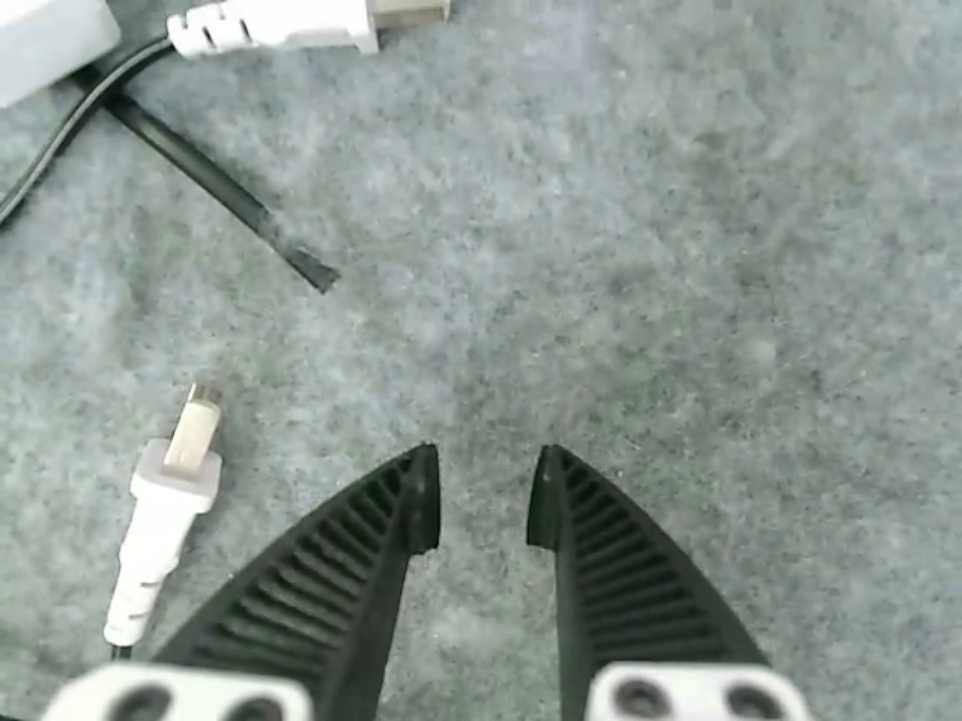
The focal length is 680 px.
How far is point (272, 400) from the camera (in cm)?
14.4
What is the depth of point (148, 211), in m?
0.141
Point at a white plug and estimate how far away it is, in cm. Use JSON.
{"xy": [175, 481], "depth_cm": 12.7}
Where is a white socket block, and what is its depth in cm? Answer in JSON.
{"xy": [51, 38], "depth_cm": 12.3}
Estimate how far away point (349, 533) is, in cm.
10.6
